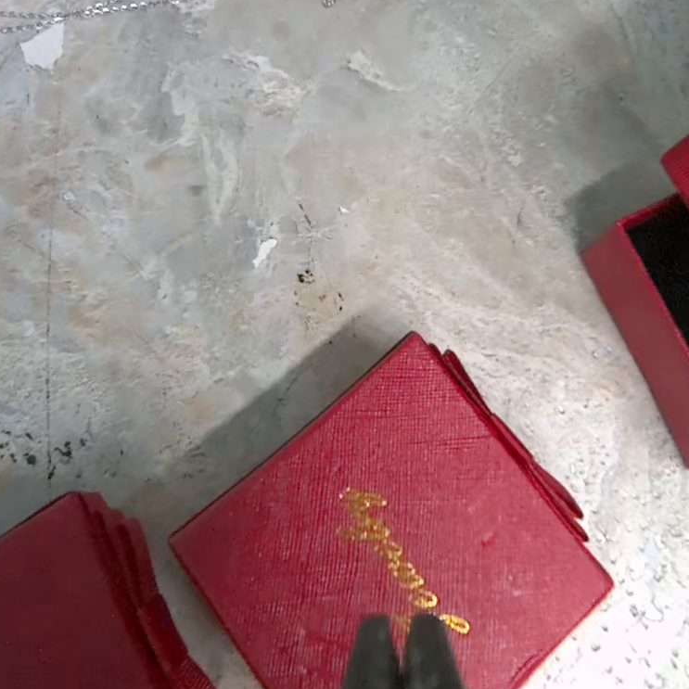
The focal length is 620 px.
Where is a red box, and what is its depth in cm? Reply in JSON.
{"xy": [403, 512], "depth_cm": 16.7}
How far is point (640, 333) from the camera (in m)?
0.214
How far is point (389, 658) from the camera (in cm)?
8.2
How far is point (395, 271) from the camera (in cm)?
22.3
